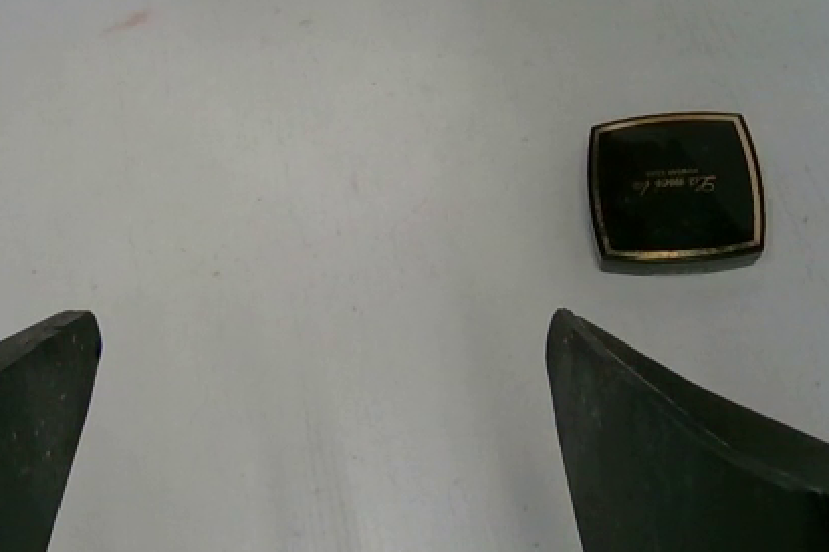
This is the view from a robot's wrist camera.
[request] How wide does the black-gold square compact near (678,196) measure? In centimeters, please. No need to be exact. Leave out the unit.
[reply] 7
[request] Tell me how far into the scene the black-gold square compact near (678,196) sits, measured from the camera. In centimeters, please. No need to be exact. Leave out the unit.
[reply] 32
